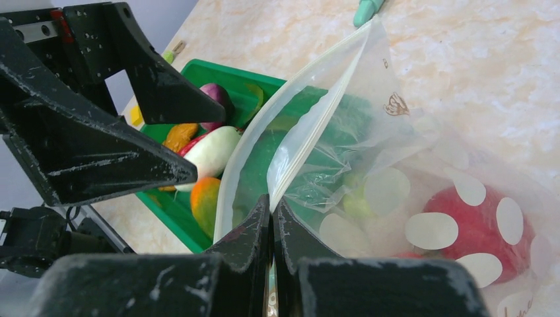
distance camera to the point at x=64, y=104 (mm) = 141
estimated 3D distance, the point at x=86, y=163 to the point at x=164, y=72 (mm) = 101
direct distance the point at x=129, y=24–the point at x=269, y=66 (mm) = 310
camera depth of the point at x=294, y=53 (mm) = 491
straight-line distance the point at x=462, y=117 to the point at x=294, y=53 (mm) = 286
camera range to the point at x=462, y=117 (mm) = 315
